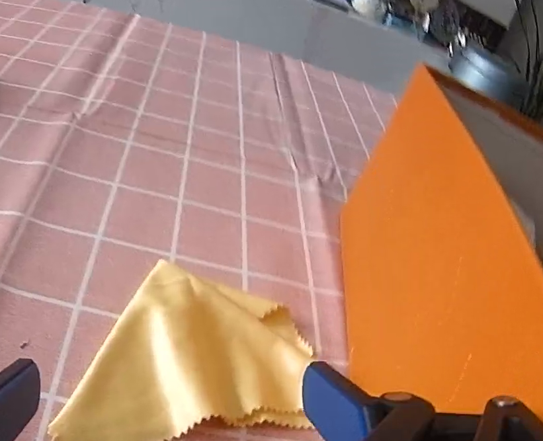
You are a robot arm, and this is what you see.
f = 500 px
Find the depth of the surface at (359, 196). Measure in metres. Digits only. 0.291
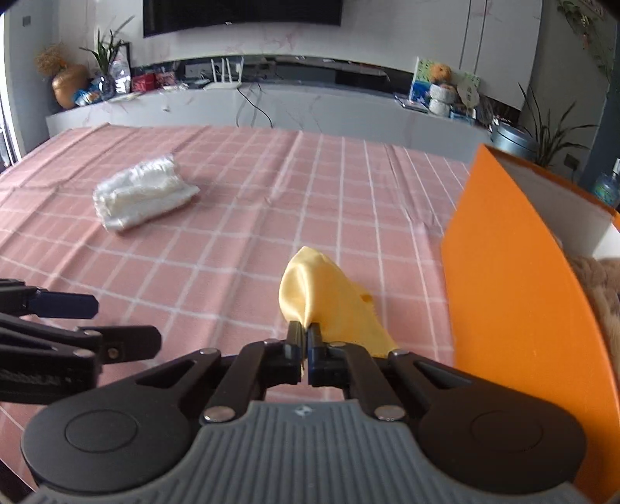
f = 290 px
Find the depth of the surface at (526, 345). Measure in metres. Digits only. 0.103
